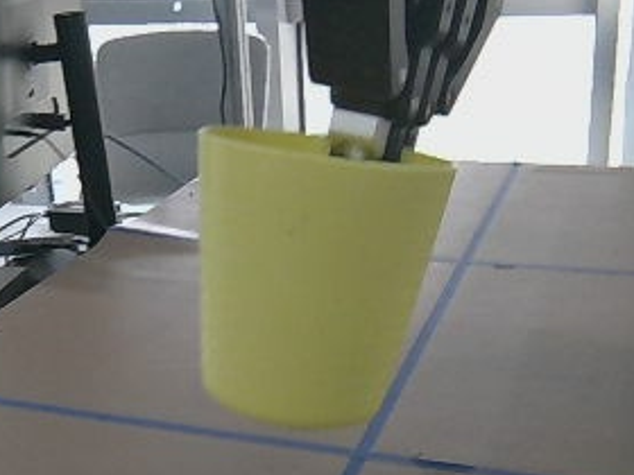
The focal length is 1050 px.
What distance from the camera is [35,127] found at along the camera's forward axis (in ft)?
4.145

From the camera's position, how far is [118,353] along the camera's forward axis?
2.860 feet

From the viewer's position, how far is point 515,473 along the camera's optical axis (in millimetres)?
685

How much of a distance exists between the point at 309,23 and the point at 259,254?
7.1 cm

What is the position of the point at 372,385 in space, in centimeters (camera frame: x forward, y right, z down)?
(34.3, 1.8, 4.8)

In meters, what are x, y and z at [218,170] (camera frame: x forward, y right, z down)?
(0.326, -0.030, -0.020)

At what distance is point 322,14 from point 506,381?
1.763 ft

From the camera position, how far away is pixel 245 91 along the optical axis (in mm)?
1464

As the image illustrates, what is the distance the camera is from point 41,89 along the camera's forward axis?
1281 millimetres

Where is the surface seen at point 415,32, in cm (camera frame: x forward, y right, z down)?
(34.6, 3.0, -6.4)

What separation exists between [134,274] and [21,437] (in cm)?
32.6

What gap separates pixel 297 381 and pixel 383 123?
88 mm

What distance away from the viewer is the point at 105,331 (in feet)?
2.995

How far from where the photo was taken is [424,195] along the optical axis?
1.062ft

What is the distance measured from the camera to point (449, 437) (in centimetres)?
73.1

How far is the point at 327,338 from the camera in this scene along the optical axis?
12.88 inches

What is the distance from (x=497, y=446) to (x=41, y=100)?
789 mm
